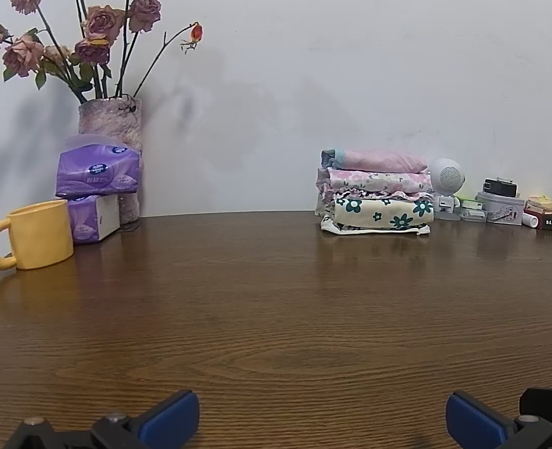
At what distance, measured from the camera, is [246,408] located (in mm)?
182

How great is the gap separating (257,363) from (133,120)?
1.939ft

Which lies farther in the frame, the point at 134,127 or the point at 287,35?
the point at 287,35

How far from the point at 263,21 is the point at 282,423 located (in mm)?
777

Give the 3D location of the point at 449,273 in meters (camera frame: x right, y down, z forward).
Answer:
(0.196, 0.051, 0.397)

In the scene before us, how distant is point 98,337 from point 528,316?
36.4 cm

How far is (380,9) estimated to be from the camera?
2.410 ft

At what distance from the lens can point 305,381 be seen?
0.675 ft

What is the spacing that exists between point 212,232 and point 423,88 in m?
0.559

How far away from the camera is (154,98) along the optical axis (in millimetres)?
752

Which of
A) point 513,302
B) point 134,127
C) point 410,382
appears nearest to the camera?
point 410,382

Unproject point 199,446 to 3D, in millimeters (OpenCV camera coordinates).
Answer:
(-39, 100, 153)

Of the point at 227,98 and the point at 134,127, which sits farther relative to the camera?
the point at 227,98

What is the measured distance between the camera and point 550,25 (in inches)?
29.15

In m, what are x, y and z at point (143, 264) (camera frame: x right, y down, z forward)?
(-0.159, 0.043, 0.438)

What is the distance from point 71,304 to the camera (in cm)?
32.5

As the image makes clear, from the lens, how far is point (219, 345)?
0.247 m

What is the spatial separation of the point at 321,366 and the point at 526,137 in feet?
2.941

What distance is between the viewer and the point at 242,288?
35.3cm

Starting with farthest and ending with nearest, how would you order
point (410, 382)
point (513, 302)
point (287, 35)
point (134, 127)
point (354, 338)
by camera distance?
1. point (287, 35)
2. point (134, 127)
3. point (513, 302)
4. point (354, 338)
5. point (410, 382)

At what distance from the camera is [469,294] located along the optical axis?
1.101 ft

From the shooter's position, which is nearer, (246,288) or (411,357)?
(411,357)

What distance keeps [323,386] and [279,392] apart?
0.026 m
